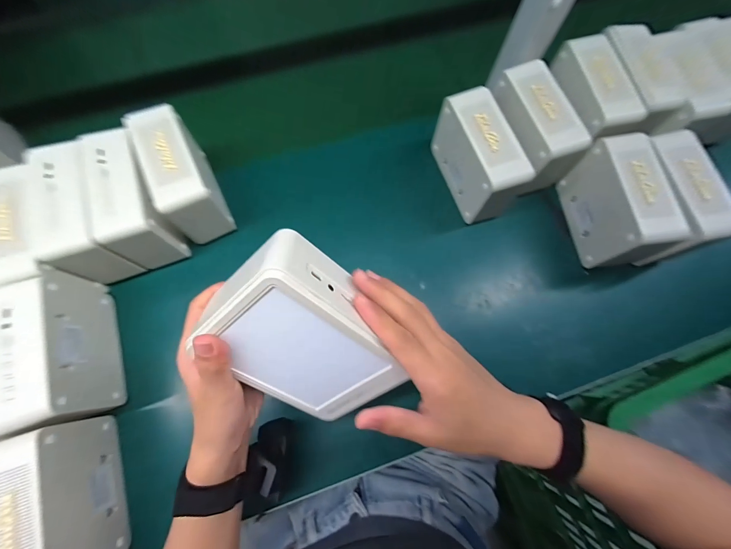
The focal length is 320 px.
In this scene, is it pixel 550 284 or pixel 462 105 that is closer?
pixel 462 105

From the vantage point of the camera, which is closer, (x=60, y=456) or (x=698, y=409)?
(x=60, y=456)

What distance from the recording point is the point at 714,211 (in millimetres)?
340

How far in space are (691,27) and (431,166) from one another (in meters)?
0.381

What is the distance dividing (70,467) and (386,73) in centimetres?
75.8

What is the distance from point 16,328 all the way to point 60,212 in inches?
4.74

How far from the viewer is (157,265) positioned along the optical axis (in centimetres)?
41.5

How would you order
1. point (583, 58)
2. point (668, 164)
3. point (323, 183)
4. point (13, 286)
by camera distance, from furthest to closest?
point (323, 183) > point (583, 58) > point (668, 164) > point (13, 286)

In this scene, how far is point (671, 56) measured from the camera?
0.398 metres

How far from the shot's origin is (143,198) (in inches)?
13.59

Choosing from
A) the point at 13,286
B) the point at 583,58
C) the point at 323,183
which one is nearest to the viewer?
the point at 13,286

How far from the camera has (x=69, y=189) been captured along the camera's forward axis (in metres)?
0.341

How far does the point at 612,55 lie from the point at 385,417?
51.9 cm

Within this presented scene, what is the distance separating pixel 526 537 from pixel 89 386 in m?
0.797

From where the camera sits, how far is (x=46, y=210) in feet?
1.086

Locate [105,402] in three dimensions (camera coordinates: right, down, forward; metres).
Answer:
(-0.283, 0.139, 0.345)

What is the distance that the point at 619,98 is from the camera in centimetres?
39.1

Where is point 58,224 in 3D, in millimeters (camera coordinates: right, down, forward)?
(-317, -51, 327)

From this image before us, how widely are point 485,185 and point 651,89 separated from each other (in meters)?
0.250

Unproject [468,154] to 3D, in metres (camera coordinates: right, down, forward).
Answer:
(0.125, -0.145, 0.385)

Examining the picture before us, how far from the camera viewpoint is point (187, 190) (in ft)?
1.135

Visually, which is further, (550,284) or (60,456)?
(550,284)

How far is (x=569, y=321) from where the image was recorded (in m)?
0.394
